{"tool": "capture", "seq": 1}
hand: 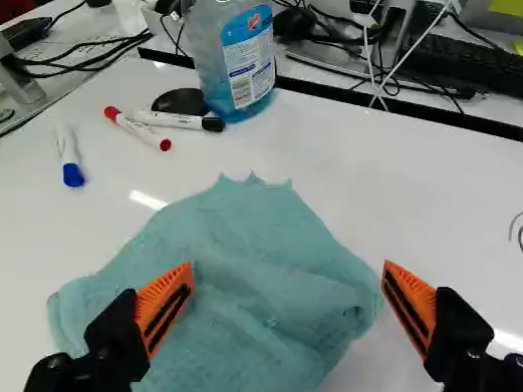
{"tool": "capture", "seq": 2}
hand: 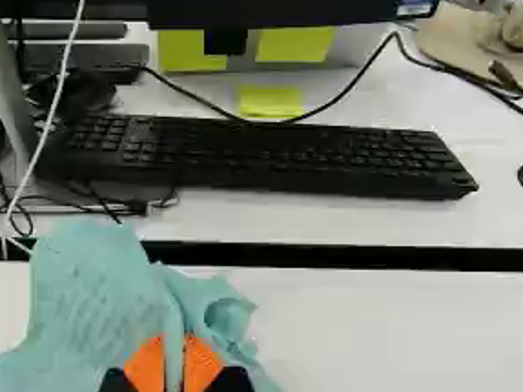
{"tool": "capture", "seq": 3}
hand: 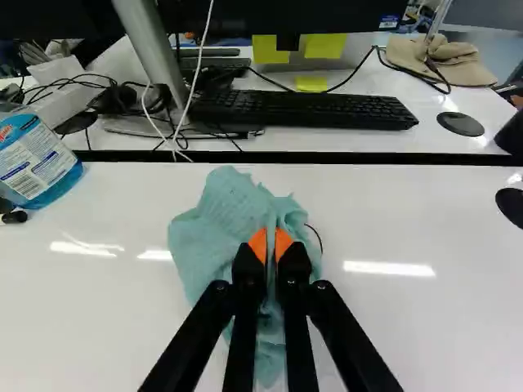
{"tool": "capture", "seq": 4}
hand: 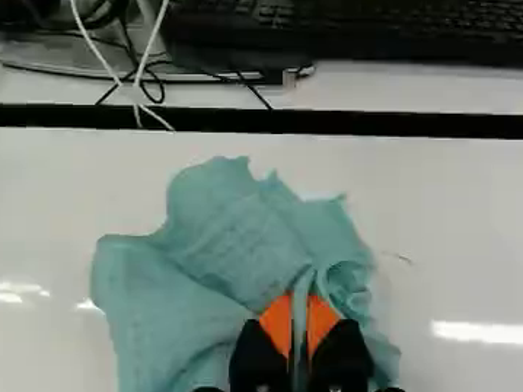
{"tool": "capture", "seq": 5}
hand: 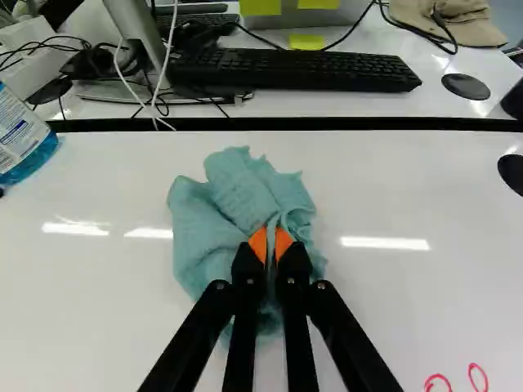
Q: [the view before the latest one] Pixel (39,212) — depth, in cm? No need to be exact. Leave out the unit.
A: 29
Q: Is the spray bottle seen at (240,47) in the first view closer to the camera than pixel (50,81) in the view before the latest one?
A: yes
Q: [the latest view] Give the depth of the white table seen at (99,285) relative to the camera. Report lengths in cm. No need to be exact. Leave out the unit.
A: 20
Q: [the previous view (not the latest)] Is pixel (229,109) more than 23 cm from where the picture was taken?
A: yes
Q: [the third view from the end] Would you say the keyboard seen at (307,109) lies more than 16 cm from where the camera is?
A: yes
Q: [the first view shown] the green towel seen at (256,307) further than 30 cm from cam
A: no
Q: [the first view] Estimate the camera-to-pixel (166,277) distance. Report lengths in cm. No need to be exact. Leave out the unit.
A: 16
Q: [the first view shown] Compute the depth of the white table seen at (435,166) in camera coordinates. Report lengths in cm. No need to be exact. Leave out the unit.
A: 28
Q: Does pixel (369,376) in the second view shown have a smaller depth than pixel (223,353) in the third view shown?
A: no
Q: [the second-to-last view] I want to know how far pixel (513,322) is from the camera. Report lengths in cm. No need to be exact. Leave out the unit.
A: 19
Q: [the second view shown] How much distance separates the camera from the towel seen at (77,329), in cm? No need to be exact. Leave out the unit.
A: 17
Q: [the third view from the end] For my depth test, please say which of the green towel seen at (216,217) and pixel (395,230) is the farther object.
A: pixel (395,230)
